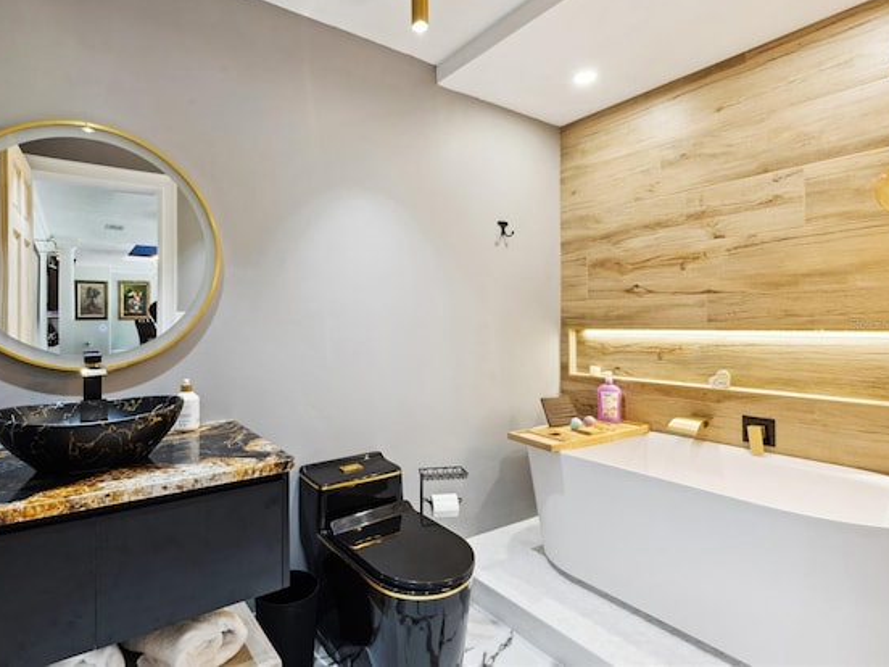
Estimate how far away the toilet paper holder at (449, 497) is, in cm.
227.0
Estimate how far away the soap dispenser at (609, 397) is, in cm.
283.2
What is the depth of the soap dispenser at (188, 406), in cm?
174.0
